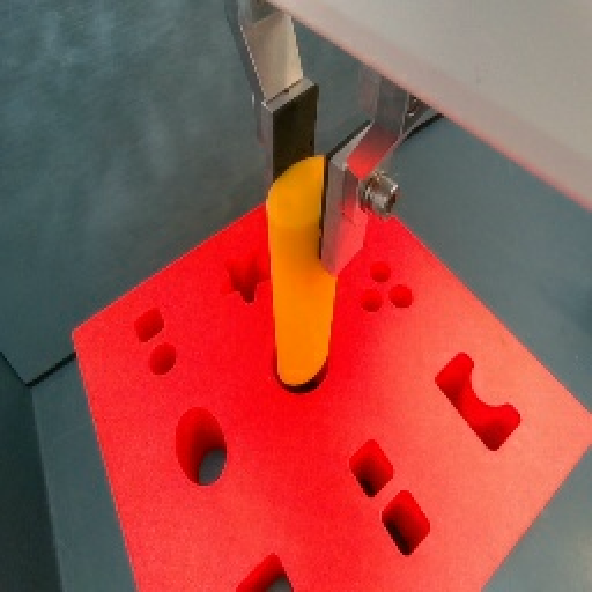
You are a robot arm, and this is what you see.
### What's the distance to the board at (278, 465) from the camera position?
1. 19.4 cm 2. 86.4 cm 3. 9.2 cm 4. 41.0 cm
1

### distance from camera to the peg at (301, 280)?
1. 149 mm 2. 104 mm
1

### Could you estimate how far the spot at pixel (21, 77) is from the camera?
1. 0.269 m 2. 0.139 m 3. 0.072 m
1

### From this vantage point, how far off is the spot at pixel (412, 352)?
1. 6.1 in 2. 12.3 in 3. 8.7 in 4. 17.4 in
3

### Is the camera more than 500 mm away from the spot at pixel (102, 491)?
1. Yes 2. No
2

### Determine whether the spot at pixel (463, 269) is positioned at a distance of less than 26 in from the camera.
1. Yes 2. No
1

